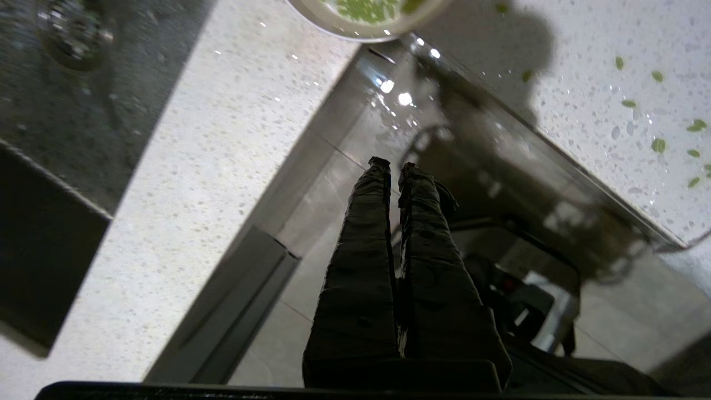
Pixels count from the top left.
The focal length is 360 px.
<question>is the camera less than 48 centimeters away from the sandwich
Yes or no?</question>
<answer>not in the image</answer>
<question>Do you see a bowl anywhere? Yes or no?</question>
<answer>yes</answer>
